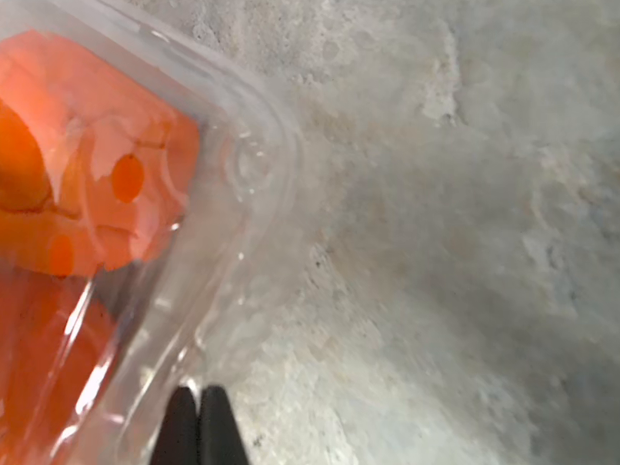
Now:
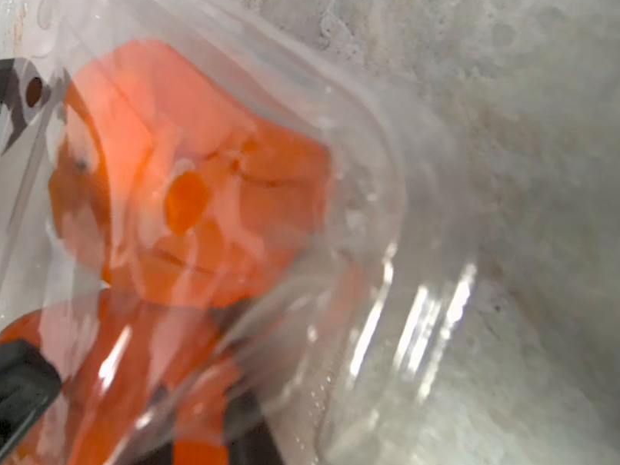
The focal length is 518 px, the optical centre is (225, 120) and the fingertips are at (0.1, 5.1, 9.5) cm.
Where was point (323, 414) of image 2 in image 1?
[186, 365]
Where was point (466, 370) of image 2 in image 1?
[294, 315]
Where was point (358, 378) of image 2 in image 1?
[215, 332]
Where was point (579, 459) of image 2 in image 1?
[368, 373]
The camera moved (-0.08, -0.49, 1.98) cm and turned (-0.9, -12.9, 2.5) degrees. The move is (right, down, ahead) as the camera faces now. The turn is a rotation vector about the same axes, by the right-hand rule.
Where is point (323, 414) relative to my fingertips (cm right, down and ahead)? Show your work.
Same point in image 1: (186, 365)
Lens distortion: small
Without the rotation = (186, 365) rotated by (0.9, 12.9, -2.5) degrees = (314, 357)
Shift in y = 357 - 414 = -57 px
Pixels from centre = 357 - 120 = 237 px
Depth = (focal length * move down - pixels from centre * move ahead) / shift = (518 * (-0.49) - 237 * 1.98) / (-57) = (-253.82 - 469.26) / (-57) = -723.08 / (-57) = 12.7 cm
Right of the camera ~ 2.4 cm
Down from the camera ~ 6.7 cm
From the fingertips = (right, down, depth) - fingertips = (2.4, 6.7, 12.7) - (0.1, 5.1, 9.5) = (2.3, 1.6, 3.2) cm
Between the fingers? no
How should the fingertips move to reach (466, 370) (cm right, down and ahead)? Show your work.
Same point in image 1: (294, 315)
Lens distortion: small
Without the rotation = (294, 315) rotated by (0.9, 12.9, -2.5) degrees = (427, 311)
Shift in y = 311 - 370 = -59 px
Pixels from centre = 311 - 120 = 191 px
Depth = (focal length * move down - pixels from centre * move ahead) / shift = (518 * (-0.49) - 191 * 1.98) / (-59) = (-253.82 - 378.18) / (-59) = -632 / (-59) = 10.7 cm
Right of the camera ~ 5.0 cm
Down from the camera ~ 4.8 cm
From the fingertips = (right, down, depth) - fingertips = (5.0, 4.8, 10.7) - (0.1, 5.1, 9.5) = (4.9, -0.3, 1.2) cm
Between the fingers? maybe
